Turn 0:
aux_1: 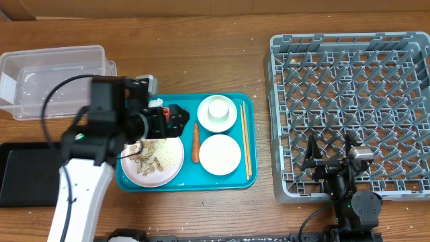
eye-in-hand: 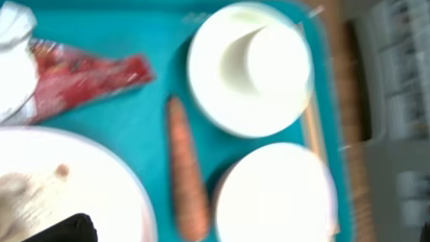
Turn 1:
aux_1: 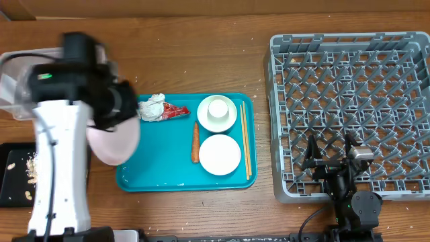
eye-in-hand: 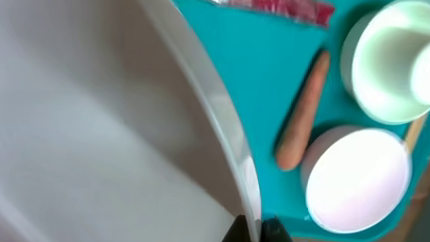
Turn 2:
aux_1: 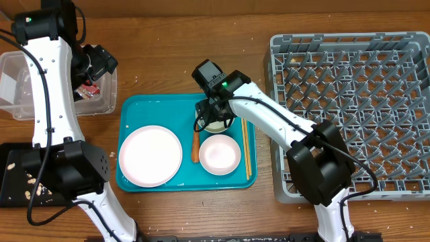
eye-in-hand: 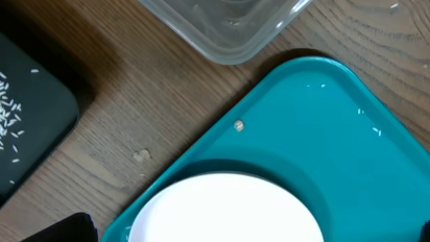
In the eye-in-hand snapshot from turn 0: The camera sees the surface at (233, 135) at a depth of 33.8 centimeters.
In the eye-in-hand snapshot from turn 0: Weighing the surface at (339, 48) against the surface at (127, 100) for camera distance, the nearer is the surface at (127, 100).
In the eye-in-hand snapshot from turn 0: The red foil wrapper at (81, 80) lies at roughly 27.9 centimeters from the camera.
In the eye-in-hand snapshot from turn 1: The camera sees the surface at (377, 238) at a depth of 41.1 centimeters.
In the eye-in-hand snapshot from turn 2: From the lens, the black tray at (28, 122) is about 31.9 centimeters away.
